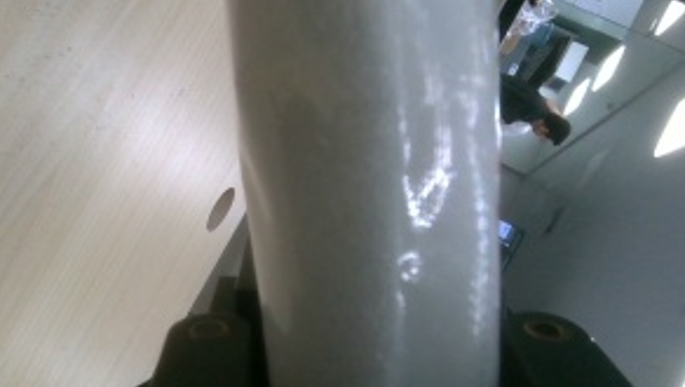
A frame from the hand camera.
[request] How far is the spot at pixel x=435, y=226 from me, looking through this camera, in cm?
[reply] 6.2 cm.
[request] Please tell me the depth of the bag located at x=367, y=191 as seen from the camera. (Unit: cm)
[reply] 5.9 cm.
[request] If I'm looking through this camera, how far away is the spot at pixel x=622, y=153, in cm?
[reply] 365.0 cm.
